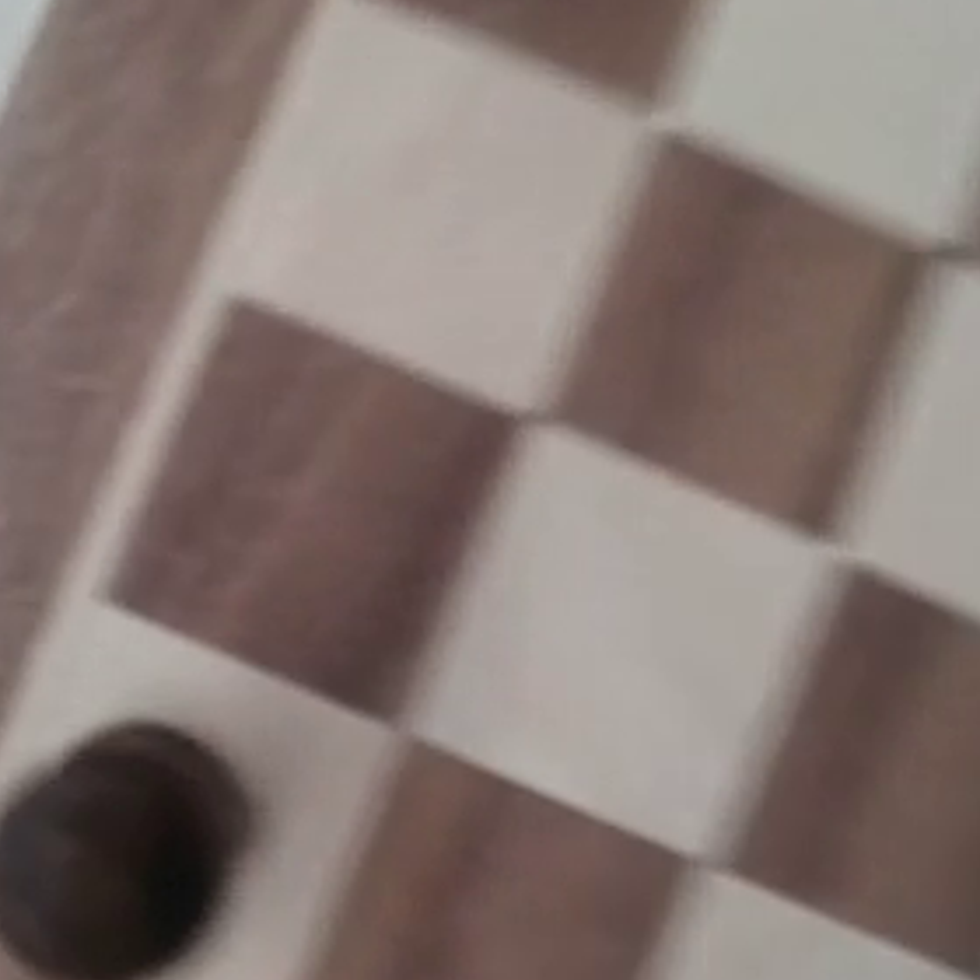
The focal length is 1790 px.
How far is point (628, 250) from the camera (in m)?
0.16
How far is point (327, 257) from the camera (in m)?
0.16
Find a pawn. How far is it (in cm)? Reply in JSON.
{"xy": [106, 862], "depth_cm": 10.4}
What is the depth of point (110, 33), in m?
0.16
